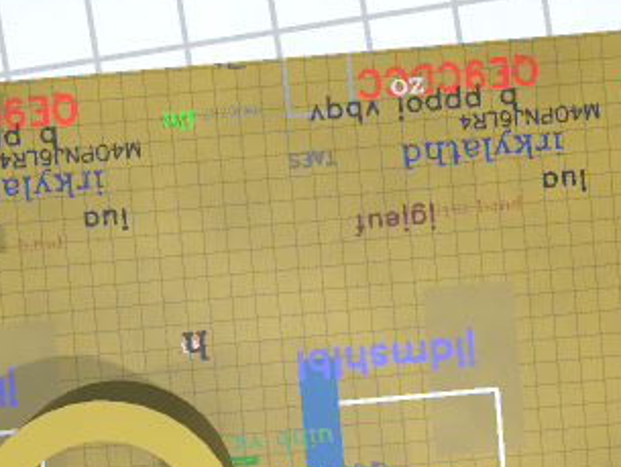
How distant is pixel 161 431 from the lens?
10.53 inches

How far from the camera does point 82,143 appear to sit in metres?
0.31

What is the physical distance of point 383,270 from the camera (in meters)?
0.33

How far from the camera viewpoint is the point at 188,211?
1.049ft

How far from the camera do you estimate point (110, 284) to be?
314 millimetres

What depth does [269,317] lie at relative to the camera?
323mm

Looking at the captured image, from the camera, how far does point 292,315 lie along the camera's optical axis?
325mm

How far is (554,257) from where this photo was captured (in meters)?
0.34

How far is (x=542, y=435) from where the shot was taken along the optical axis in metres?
0.34

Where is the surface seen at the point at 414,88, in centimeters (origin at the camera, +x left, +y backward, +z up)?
(-4.5, -33.7, 6.4)

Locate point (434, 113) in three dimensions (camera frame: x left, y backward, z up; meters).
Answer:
(-0.054, -0.337, 0.053)
